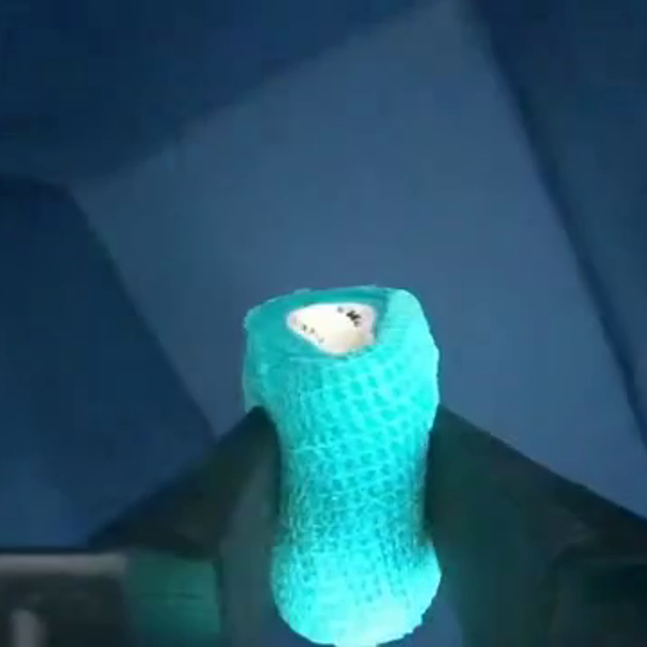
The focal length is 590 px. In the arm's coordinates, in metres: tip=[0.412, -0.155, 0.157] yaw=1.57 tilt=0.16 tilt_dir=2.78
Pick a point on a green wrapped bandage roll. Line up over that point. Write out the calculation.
Green wrapped bandage roll: at (344, 469)
Going straight down, the gripper lands at: (347, 426)
Offset right in the picture ≈ -0.003 m
Offset up in the picture ≈ 0.000 m
Picture right, in the arm's axes = (cos(yaw), sin(yaw)) = (cos(1.57), sin(1.57)) = (0.001, 1.000)
Picture up, in the arm's axes = (-sin(yaw), cos(yaw)) = (-1.000, 0.001)
Move = offset right × picture right + offset up × picture up = -0.003 × (0.001, 1.000) + 0.000 × (-1.000, 0.001) = (0.000, -0.003) m
New position = tip + move = (0.412, -0.155) + (0.000, -0.003) = (0.412, -0.158) m
Length of the move = √(0.000² + (-0.003)²) = 0.003 m
Lined up to begin with (within 0.02 m)? 0.003 < 0.02, so yes
